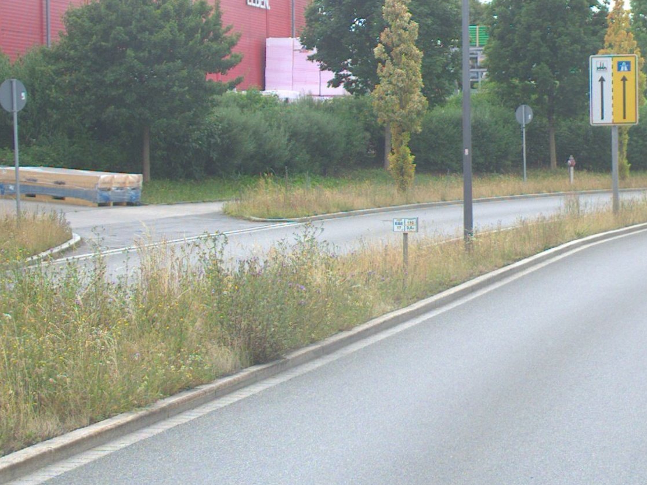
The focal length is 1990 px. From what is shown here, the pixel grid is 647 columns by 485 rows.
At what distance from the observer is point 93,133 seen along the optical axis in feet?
195

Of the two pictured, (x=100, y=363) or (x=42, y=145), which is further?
(x=42, y=145)

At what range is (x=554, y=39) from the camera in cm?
7515

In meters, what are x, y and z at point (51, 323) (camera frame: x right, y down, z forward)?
(-1.89, 0.56, 13.96)

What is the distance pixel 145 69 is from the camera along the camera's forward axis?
53.8 meters

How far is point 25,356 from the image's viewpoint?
1287cm

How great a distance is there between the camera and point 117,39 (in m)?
54.2

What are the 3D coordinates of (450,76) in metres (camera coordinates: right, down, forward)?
(4.28, -5.56, 66.89)

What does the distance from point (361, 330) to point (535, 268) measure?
10.3 m

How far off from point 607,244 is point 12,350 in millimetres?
24835

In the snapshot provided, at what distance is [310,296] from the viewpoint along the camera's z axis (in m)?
18.1

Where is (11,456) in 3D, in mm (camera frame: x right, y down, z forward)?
(-1733, 1183, 11117)

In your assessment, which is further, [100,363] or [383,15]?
[383,15]

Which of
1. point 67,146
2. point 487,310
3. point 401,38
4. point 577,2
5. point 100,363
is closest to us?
point 100,363

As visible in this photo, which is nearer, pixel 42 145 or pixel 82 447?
pixel 82 447

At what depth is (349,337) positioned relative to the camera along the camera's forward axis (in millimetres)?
18438

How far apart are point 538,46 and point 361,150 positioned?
12.9 metres

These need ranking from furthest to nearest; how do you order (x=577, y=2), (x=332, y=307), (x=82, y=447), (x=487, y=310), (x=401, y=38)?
(x=577, y=2), (x=401, y=38), (x=487, y=310), (x=332, y=307), (x=82, y=447)

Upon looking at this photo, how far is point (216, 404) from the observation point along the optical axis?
45.5ft

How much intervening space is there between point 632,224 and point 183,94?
17308 mm

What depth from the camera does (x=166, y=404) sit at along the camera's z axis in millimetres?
13279

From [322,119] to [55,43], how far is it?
10.8 m

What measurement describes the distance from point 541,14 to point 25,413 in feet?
213
